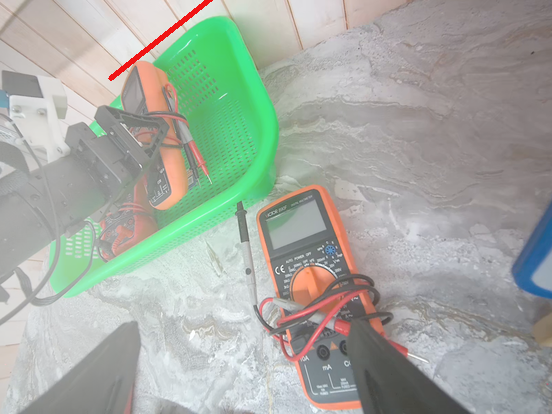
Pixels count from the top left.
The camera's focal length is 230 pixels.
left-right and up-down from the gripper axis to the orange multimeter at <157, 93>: Left: 11 cm / up: 7 cm
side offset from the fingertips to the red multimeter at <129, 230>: Left: 16 cm
